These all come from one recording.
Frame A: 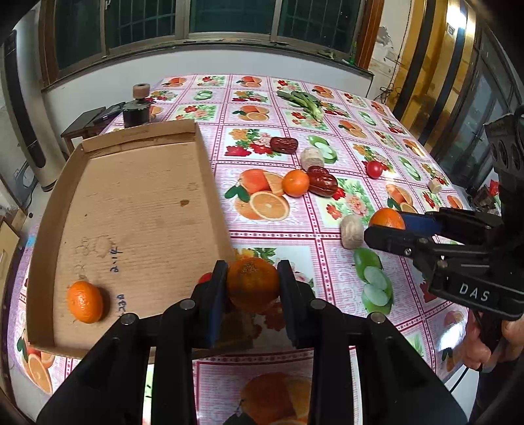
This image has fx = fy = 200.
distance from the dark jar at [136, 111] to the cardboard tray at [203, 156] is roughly 19 centimetres
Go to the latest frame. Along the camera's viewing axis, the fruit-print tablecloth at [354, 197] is 27 centimetres out.
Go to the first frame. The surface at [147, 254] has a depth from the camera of 17 centimetres.
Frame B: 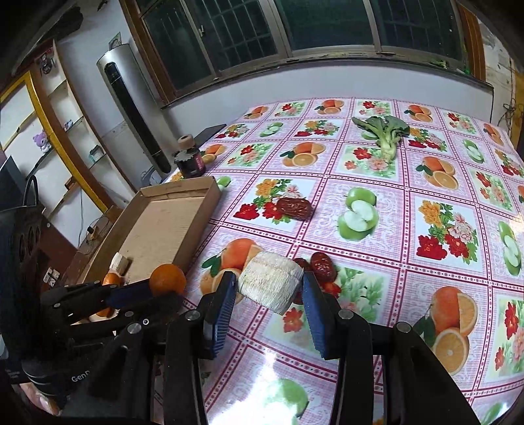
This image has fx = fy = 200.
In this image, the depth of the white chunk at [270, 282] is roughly 10 centimetres.
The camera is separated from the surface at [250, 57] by 120 centimetres.
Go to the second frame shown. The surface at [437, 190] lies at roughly 21 centimetres from the camera.
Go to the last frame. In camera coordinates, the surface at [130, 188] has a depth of 174 centimetres.
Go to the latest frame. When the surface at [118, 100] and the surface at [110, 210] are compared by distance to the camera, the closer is the surface at [118, 100].
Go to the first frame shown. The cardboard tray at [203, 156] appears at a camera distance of 24 centimetres.
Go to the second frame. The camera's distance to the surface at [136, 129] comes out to 142 centimetres.
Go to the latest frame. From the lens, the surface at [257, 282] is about 11 centimetres away.
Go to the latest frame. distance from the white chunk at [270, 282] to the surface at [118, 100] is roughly 206 centimetres
